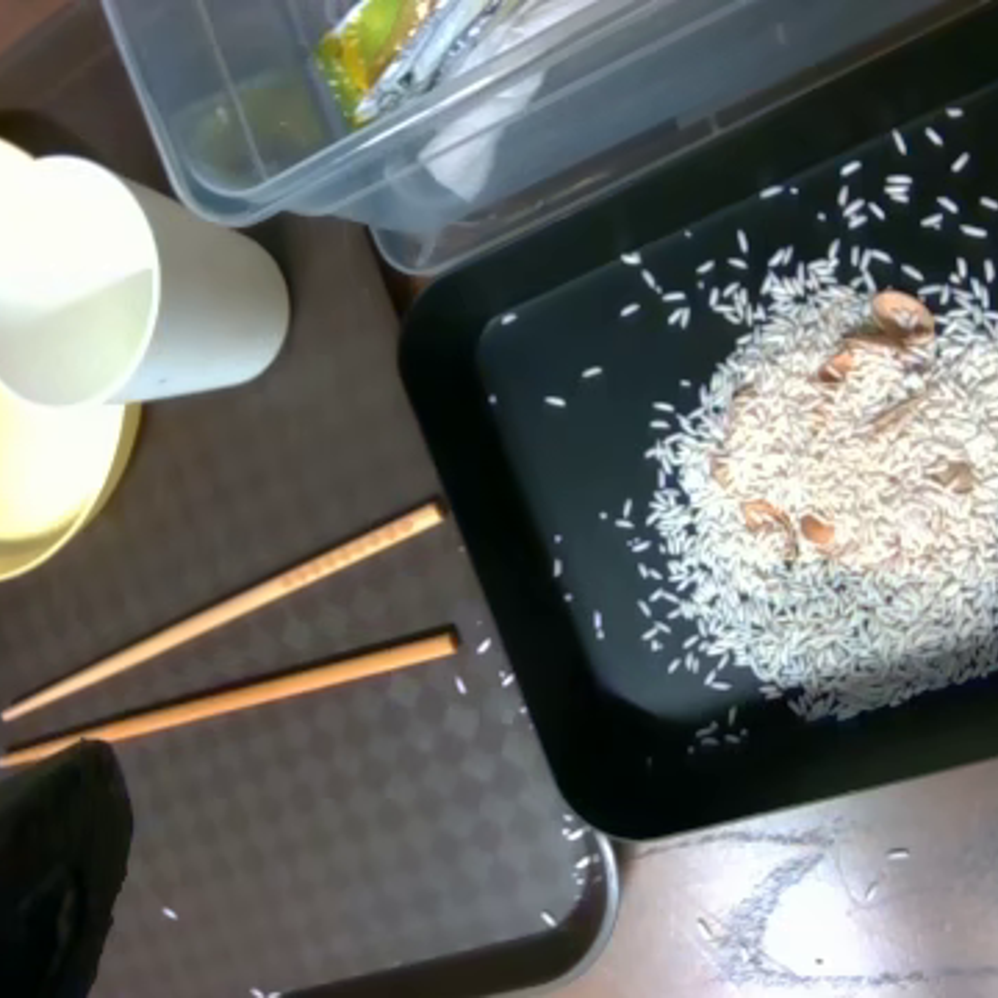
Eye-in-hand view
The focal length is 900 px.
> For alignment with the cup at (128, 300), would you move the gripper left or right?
Left!
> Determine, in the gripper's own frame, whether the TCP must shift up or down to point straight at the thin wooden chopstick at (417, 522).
It's down in the gripper's frame.
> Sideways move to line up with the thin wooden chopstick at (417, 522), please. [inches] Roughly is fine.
Should be 2in left.
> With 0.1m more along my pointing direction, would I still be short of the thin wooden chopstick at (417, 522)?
yes
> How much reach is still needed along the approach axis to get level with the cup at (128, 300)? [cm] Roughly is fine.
22cm forward.
